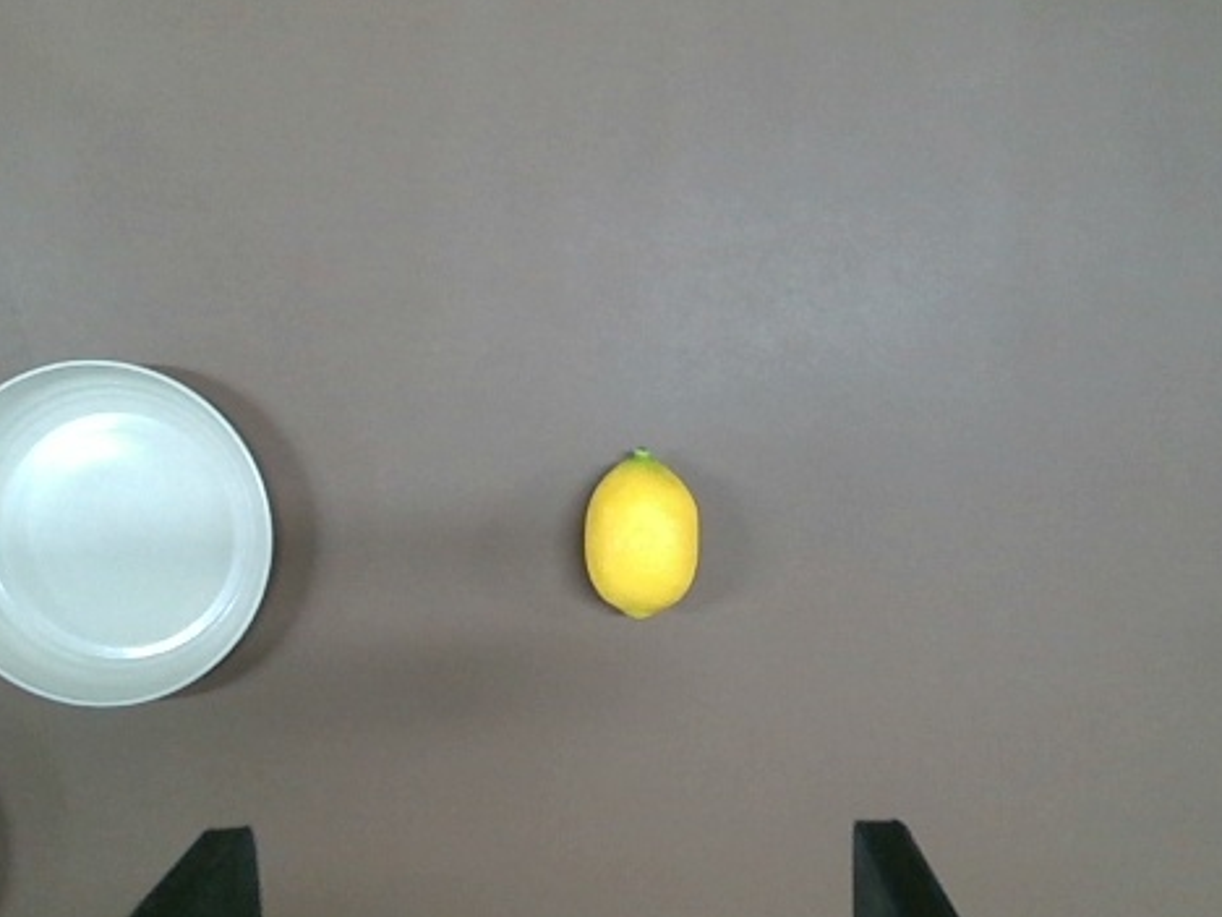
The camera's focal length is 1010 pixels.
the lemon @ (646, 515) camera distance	54 centimeters
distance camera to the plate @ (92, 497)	58 centimeters
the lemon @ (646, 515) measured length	9 centimeters
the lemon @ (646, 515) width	6 centimeters
